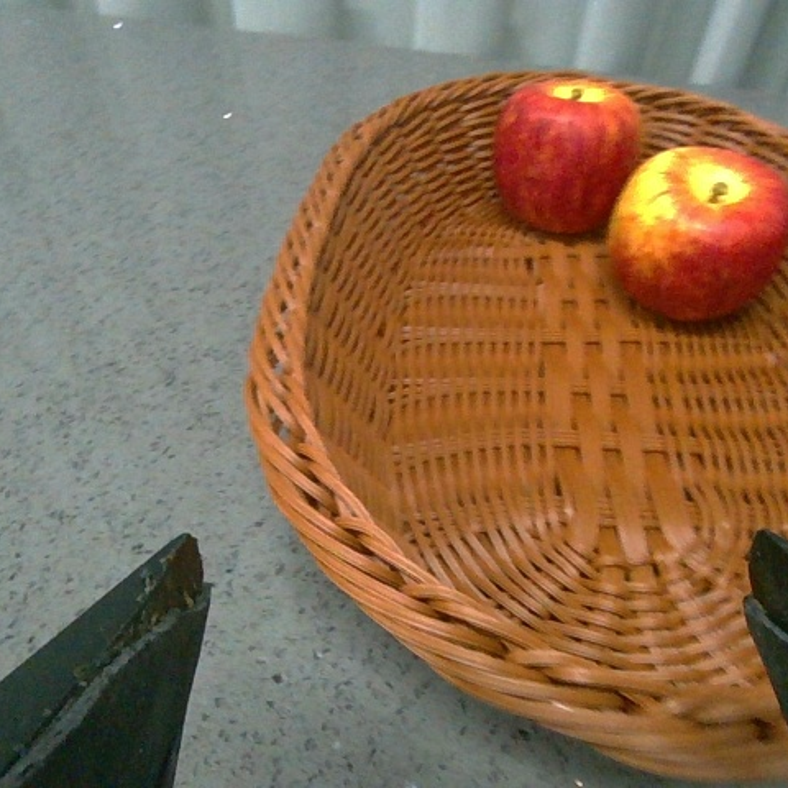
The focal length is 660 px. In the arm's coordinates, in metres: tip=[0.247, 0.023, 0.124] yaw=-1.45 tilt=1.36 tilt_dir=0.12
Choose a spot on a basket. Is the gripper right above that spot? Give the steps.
Basket: at (532, 468)
Going straight down, the gripper lands at: (436, 681)
Offset right in the image: about 0.040 m
Offset up in the image: about 0.095 m
Image right, in the arm's axes = (cos(yaw), sin(yaw)) = (cos(-1.45), sin(-1.45)) = (0.121, -0.993)
Image up, in the arm's axes = (-sin(yaw), cos(yaw)) = (0.993, 0.121)
Move = offset right * image right + offset up * image up = 0.040 * (0.121, -0.993) + 0.095 * (0.993, 0.121) = (0.099, -0.028) m
New position = tip + move = (0.247, 0.023) + (0.099, -0.028) = (0.346, -0.005) m
Length of the move = sqrt(0.099^2 + (-0.028)^2) = 0.103 m
Lined up (within 0.02 m)? 0.103 >= 0.02, so no
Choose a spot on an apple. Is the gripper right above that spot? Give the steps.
Apple: at (565, 148)
Going straight down, the gripper lands at: (436, 681)
Offset right in the image: about 0.063 m
Offset up in the image: about 0.230 m
Image right, in the arm's axes = (cos(yaw), sin(yaw)) = (cos(-1.45), sin(-1.45)) = (0.121, -0.993)
Image up, in the arm's axes = (-sin(yaw), cos(yaw)) = (0.993, 0.121)
Move = offset right * image right + offset up * image up = 0.063 * (0.121, -0.993) + 0.230 * (0.993, 0.121) = (0.236, -0.035) m
New position = tip + move = (0.247, 0.023) + (0.236, -0.035) = (0.483, -0.012) m
Length of the move = sqrt(0.236^2 + (-0.035)^2) = 0.239 m
Lined up (within 0.02 m)? 0.239 >= 0.02, so no
